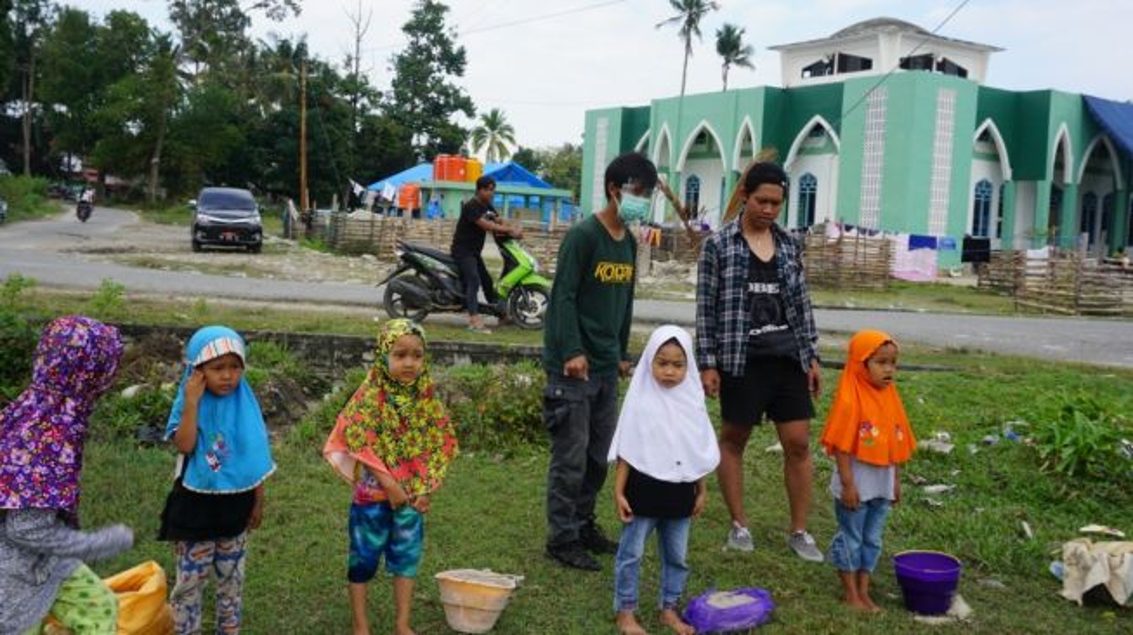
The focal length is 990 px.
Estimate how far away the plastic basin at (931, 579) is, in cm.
414.5
